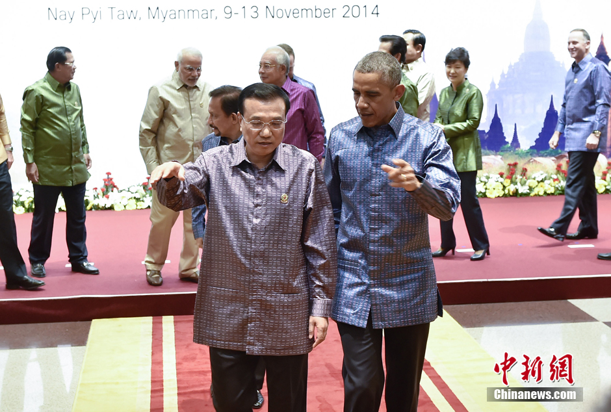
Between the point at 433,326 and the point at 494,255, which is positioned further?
the point at 494,255

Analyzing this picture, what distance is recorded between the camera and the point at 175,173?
6.75ft

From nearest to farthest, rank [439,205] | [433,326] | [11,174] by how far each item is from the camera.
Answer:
[439,205] → [433,326] → [11,174]

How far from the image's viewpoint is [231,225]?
2182 mm

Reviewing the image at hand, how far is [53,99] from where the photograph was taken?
4.75m

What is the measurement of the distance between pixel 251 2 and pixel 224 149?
6.00 meters

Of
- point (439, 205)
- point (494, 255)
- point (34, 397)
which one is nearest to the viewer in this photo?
point (439, 205)

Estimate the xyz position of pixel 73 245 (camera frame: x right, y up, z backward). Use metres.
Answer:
(-1.64, -0.28, -4.93)

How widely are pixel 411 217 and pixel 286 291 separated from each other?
50 centimetres

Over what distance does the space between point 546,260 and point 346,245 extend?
3.17m

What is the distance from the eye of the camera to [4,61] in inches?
300

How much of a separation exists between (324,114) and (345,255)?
6008mm

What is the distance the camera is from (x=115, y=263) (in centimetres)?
520

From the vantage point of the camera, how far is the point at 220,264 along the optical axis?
2.19 m

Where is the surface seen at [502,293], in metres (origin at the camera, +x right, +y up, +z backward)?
(1.31, -0.58, -4.64)

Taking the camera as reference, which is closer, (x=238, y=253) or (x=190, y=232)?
(x=238, y=253)

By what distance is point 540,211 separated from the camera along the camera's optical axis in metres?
7.34

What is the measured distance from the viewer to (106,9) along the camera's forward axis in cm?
769

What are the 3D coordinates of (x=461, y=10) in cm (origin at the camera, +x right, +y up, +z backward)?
(188, 236, -841)

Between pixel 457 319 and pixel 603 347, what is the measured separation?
2.82 feet

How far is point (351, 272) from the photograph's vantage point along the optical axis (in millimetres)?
2361

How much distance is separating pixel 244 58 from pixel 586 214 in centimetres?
412
